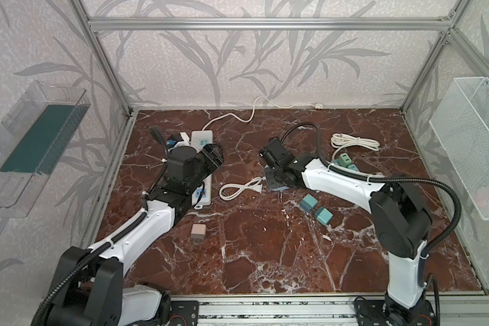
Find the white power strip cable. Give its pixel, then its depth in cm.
(318, 106), 125.8 cm
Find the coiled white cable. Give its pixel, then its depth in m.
(337, 141), 1.112 m
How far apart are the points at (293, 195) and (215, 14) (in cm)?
65.9
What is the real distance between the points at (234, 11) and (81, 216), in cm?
84.9
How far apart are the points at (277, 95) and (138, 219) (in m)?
0.839
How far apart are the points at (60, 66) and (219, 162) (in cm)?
57.1
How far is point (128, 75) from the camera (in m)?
1.153
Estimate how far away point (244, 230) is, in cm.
91.2
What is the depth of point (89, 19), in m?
0.953
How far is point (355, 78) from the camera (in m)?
1.184
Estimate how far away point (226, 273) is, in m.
0.831
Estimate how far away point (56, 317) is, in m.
0.418
